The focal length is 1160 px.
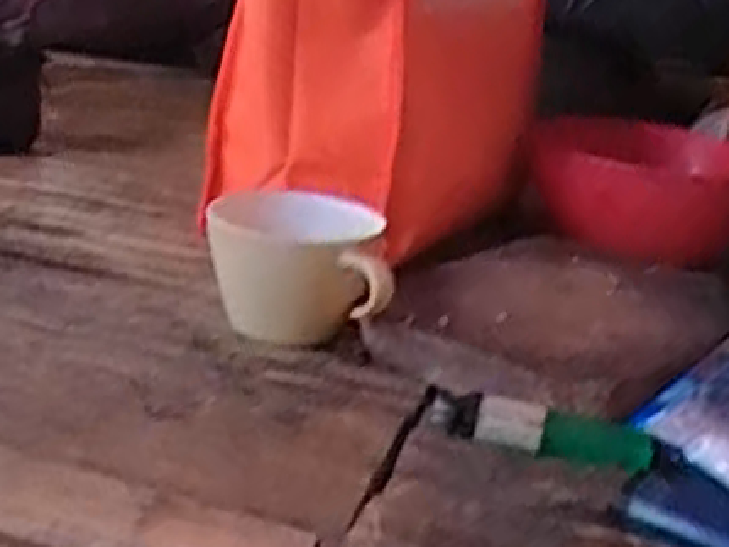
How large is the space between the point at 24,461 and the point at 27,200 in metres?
0.295

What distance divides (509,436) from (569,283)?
125 mm

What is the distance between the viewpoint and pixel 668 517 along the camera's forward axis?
378 millimetres

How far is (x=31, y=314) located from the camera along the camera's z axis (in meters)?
0.491

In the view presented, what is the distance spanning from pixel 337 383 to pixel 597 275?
157mm

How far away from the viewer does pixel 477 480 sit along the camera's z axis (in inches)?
15.89

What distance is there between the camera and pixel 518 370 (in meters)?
0.443

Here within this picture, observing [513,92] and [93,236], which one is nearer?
[93,236]

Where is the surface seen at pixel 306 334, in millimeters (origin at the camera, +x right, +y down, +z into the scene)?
(-25, 26, 502)

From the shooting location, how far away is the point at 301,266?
475 mm

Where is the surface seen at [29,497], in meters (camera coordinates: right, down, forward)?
(-0.098, 0.065, 0.347)

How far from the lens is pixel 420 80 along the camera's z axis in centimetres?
58.5

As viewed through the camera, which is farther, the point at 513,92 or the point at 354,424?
the point at 513,92

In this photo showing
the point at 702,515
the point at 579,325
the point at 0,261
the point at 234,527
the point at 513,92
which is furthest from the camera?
the point at 513,92

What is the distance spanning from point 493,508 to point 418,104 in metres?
0.255

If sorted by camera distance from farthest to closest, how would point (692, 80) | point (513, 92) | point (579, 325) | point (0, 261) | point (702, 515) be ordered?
point (692, 80)
point (513, 92)
point (0, 261)
point (579, 325)
point (702, 515)

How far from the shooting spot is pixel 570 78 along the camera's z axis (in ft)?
3.238

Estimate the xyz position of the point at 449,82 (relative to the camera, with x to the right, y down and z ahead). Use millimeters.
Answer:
(45, -102, 613)

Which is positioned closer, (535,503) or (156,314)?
(535,503)

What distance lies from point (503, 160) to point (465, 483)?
31.5 centimetres

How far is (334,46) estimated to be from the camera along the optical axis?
0.567 m

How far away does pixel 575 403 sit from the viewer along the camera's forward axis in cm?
44.1

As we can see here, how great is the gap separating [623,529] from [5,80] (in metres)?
0.522
